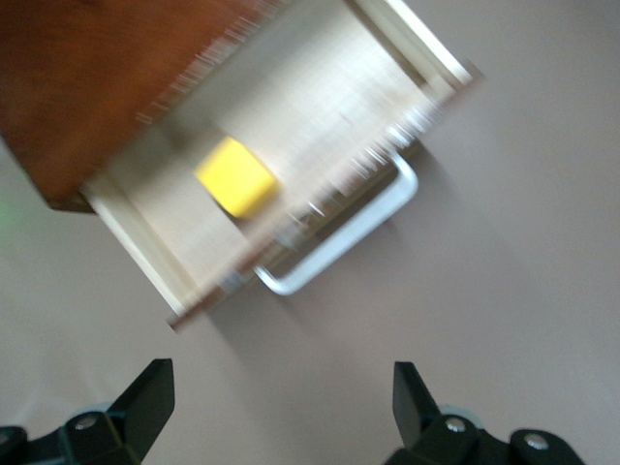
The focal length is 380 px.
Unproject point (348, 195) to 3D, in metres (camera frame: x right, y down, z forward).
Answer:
(0.036, -0.039, 0.379)

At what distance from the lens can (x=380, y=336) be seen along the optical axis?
471 mm

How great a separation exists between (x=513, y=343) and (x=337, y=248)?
250mm

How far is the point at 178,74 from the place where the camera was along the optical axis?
0.30 meters

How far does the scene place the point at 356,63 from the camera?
36.4 cm

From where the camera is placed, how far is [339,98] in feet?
1.20

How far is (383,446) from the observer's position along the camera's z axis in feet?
1.53

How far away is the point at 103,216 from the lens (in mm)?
352

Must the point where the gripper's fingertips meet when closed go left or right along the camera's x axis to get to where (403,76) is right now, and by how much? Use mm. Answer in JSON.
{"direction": "right", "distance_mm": 98}

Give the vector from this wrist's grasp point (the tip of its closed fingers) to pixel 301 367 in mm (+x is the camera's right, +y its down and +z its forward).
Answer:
(-3, 114, 322)

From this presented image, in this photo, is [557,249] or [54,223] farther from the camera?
[54,223]

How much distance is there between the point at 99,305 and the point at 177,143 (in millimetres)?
290

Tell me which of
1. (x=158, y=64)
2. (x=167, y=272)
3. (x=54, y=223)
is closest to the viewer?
(x=158, y=64)

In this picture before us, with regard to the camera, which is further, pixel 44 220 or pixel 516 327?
pixel 44 220

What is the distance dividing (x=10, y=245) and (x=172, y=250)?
34.4cm

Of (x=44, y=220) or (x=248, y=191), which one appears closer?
(x=248, y=191)

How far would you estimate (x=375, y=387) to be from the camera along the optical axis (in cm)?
47.0

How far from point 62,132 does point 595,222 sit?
560mm

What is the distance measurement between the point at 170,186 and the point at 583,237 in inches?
18.62

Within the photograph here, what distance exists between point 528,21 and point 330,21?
10.23 inches

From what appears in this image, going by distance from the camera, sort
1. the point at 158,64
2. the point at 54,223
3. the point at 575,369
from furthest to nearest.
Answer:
the point at 54,223, the point at 575,369, the point at 158,64

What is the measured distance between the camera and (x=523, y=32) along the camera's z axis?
448mm

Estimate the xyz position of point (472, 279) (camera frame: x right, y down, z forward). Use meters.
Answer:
(0.194, 0.055, 0.455)

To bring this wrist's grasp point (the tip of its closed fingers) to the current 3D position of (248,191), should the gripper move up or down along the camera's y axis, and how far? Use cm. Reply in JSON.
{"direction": "up", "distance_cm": 9.8}

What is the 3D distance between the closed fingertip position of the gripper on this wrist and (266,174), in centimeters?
20.6

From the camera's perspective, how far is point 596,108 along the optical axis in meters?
0.43

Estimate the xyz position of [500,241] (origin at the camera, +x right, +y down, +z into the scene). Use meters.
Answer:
(0.227, 0.009, 0.450)
